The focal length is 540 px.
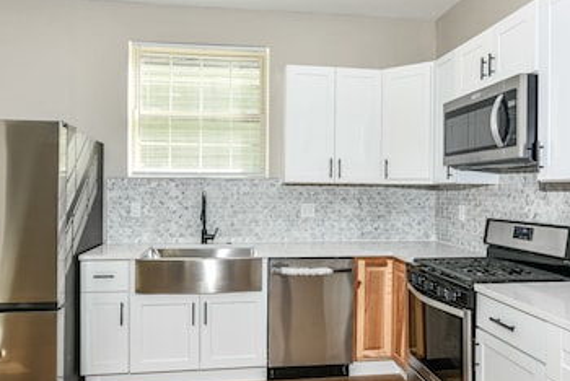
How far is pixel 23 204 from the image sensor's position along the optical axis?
3184 mm

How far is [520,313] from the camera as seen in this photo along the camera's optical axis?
208cm

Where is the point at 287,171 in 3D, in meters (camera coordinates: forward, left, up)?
(3.97, -0.03, 0.14)

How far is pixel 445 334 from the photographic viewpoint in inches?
107

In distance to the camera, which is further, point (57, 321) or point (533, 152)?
point (57, 321)

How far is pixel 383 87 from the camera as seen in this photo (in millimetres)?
3954

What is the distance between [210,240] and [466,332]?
223 centimetres

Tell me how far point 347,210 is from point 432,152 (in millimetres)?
992

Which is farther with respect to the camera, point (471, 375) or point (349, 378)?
point (349, 378)

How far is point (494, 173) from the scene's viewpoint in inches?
132

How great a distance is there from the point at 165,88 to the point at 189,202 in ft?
3.01

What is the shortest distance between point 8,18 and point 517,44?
3560mm

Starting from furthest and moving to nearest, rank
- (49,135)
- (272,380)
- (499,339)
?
(272,380)
(49,135)
(499,339)

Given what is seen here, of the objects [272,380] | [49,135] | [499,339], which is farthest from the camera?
[272,380]

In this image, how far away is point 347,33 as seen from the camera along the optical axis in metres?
4.39

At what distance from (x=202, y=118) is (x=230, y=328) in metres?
1.65

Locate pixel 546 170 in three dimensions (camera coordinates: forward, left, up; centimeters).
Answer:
(232, -116, 9)

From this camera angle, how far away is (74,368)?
11.7 ft

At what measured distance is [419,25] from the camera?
4.46 meters

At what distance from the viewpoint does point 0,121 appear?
314cm

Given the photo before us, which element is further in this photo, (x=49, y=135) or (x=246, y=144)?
(x=246, y=144)

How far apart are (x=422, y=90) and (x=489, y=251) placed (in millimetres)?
1192

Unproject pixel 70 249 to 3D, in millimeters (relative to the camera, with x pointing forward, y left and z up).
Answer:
(3431, 1295, -359)
